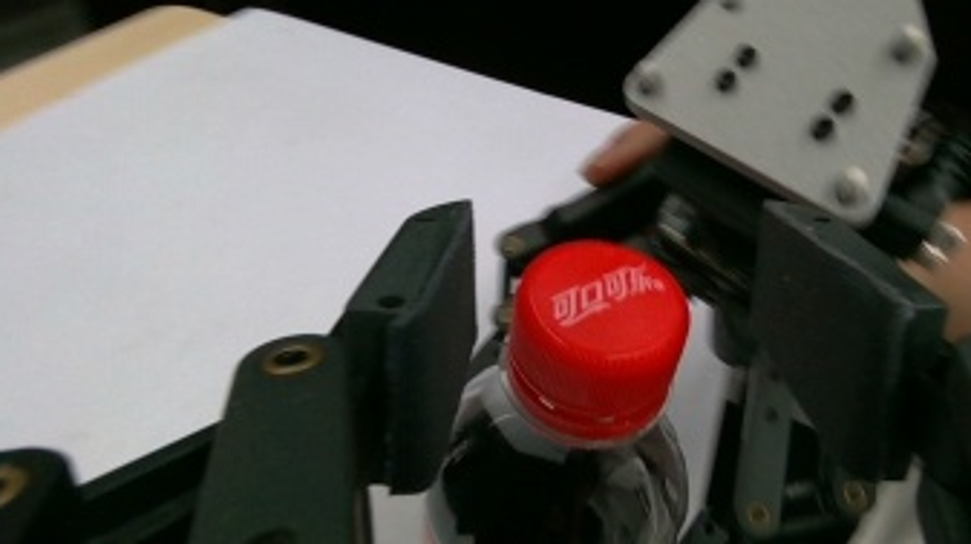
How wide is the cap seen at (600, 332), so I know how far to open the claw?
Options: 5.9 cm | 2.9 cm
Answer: 2.9 cm
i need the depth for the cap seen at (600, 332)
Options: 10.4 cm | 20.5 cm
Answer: 10.4 cm
